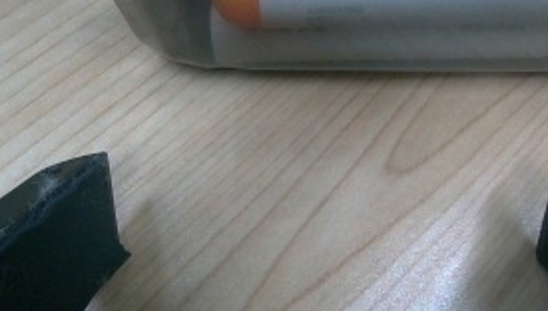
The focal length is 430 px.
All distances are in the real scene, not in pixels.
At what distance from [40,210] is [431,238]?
0.256ft

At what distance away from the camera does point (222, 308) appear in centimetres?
9.2

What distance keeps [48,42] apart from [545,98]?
13.6 centimetres

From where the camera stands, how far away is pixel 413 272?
9.4cm

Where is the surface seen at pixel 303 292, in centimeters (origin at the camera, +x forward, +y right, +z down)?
(9.3, 0.6, 2.9)

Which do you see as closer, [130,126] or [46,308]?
[46,308]

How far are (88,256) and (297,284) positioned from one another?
0.04m

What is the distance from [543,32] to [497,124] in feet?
0.08

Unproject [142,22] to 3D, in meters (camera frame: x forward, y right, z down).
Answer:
(0.101, -0.030, -0.031)

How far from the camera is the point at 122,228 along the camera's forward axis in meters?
0.10

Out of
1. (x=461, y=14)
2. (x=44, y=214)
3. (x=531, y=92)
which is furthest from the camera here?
(x=531, y=92)

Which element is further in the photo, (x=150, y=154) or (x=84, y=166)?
(x=150, y=154)

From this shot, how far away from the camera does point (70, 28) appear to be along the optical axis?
0.405 ft

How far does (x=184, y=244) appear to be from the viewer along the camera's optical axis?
0.10 meters

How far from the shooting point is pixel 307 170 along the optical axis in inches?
4.13

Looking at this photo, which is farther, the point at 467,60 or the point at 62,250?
the point at 467,60

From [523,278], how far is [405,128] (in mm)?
43

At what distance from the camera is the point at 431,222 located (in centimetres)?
9.9

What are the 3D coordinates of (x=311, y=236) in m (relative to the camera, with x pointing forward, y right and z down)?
(0.098, 0.009, 0.018)

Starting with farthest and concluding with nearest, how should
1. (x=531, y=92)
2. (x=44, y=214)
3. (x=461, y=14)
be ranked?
(x=531, y=92), (x=461, y=14), (x=44, y=214)

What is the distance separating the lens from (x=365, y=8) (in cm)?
9.2

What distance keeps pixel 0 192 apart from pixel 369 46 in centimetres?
9.3

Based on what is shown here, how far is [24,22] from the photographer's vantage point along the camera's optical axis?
12.4 centimetres
